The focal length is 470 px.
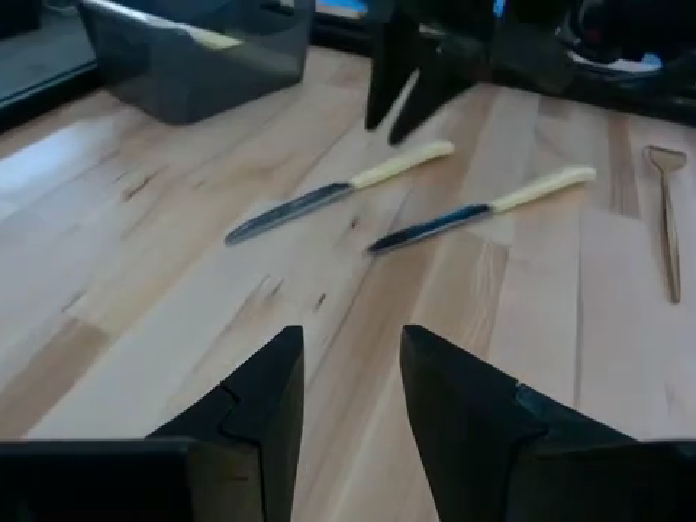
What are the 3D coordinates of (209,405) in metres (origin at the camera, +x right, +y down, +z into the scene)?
(-0.020, 0.021, 0.066)

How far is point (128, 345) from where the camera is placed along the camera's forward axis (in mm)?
228

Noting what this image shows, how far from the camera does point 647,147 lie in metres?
0.429

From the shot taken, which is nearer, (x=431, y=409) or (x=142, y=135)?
(x=431, y=409)

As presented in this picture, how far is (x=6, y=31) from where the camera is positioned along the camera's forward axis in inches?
105.74

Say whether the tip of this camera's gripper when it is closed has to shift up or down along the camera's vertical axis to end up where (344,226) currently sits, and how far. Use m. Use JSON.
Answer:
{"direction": "up", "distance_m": 0.043}

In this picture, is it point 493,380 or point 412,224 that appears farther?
point 412,224

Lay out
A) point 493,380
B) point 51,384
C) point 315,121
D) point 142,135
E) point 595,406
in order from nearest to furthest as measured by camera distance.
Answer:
point 493,380 < point 51,384 < point 595,406 < point 142,135 < point 315,121

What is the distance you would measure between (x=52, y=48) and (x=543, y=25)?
3253 millimetres

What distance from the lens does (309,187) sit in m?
0.352

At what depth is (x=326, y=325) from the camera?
0.832ft

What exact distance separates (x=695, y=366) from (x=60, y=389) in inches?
12.68

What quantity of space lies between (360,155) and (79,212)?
0.219 meters

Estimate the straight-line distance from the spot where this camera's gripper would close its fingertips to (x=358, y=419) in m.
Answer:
0.117

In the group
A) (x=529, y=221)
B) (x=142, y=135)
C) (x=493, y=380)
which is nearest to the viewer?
(x=493, y=380)

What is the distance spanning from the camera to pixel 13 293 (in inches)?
9.58

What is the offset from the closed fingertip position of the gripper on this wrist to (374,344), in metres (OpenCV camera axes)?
(0.012, 0.024, 0.138)

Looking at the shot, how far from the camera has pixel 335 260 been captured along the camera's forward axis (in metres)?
0.294

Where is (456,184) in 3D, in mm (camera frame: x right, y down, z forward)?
(83, -60, 376)

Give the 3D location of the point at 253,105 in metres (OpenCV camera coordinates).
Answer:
(-0.092, -0.150, 0.447)

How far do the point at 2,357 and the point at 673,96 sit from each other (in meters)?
0.620

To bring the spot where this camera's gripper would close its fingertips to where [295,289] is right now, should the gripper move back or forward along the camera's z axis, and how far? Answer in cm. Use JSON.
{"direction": "forward", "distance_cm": 16.2}

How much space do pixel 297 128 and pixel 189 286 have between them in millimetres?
211

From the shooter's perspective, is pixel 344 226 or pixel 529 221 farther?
pixel 529 221

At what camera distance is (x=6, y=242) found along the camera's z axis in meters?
0.271

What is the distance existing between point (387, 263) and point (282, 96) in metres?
0.254

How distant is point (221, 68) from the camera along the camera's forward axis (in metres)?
0.402
